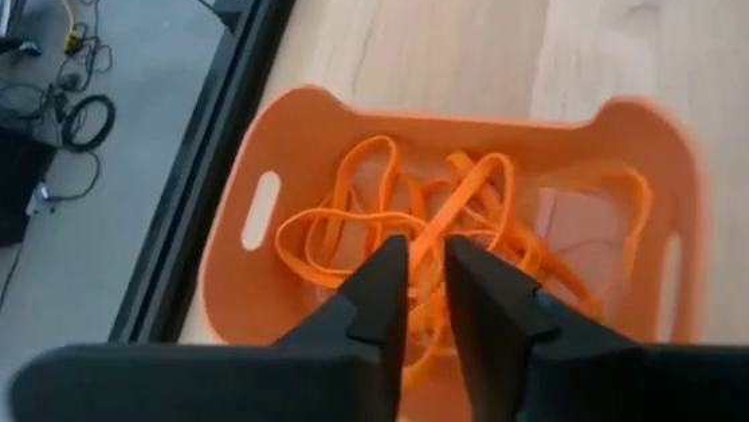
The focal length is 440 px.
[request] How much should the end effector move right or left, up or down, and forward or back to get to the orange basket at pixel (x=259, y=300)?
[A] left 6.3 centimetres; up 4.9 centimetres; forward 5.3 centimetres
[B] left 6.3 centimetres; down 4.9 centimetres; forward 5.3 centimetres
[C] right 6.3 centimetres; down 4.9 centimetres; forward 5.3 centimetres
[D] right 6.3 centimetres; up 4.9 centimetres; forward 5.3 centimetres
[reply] B
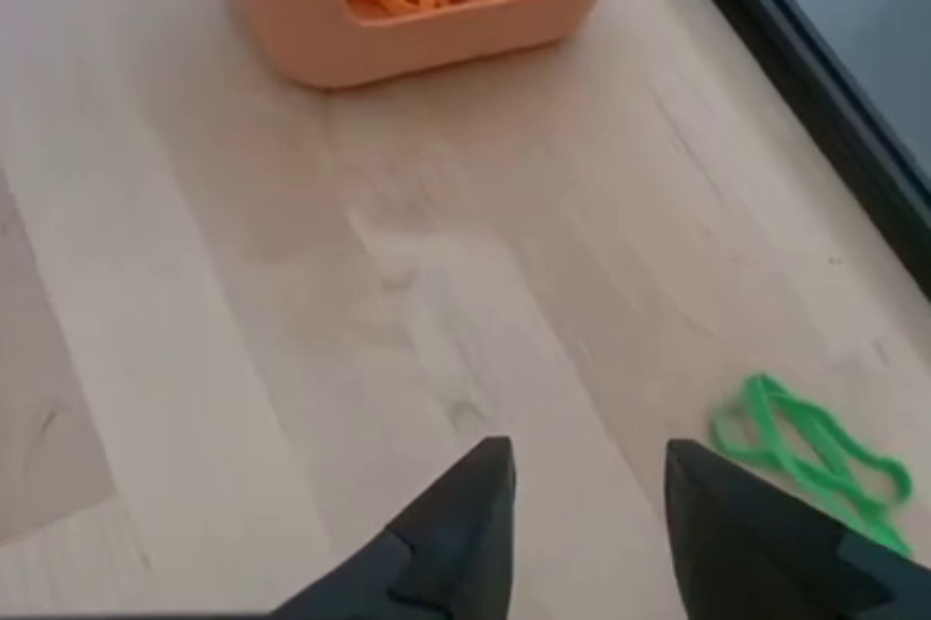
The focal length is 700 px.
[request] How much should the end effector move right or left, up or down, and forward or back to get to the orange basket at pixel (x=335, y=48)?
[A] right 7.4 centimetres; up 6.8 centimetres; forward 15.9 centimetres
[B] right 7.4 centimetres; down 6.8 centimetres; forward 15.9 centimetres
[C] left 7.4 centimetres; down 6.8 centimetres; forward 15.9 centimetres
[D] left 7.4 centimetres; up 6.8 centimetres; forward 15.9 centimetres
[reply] D
